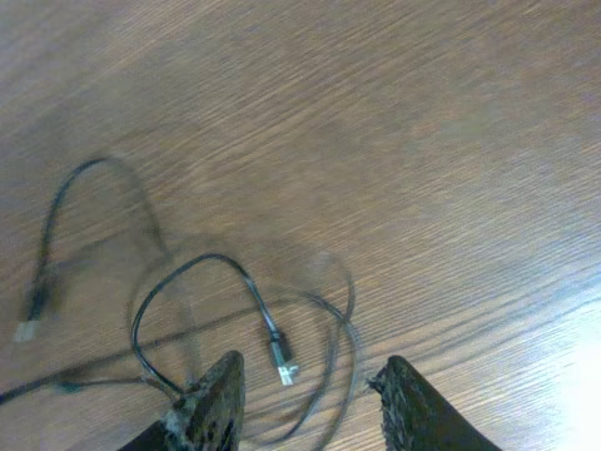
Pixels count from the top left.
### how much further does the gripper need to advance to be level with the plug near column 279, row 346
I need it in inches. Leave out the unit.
5.2

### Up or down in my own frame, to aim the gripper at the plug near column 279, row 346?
down

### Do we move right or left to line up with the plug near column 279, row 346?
left

